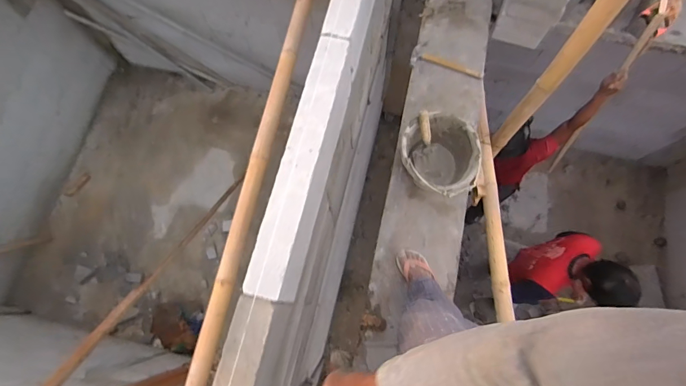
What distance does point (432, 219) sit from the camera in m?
1.459

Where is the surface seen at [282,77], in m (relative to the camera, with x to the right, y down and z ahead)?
(-0.293, -0.557, 1.793)

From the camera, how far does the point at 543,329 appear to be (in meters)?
0.328

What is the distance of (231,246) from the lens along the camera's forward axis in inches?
60.95

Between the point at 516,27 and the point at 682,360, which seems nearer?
the point at 682,360

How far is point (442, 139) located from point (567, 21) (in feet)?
2.922

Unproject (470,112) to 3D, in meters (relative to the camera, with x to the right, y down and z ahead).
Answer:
(0.554, -0.351, 1.610)

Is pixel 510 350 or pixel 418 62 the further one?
pixel 418 62

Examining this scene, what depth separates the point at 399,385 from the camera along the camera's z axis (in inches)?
18.05

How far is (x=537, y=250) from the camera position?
7.513 ft

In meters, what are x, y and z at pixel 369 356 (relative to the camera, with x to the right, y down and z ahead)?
(0.082, 0.499, 1.136)

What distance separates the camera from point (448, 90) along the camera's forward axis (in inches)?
64.15

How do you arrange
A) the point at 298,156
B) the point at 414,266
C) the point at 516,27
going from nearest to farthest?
the point at 298,156 < the point at 414,266 < the point at 516,27

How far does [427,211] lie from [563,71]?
2.134ft

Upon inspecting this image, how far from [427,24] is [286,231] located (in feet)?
4.626

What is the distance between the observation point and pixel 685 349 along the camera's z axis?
190 mm

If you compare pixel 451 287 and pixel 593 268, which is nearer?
pixel 451 287

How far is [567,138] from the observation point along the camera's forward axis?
2.291 meters

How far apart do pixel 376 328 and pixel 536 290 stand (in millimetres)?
1204

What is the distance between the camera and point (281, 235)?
75.1 cm

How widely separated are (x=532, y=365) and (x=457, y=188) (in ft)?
3.148

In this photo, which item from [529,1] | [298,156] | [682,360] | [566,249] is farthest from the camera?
[566,249]

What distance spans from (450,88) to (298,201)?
1.128 meters
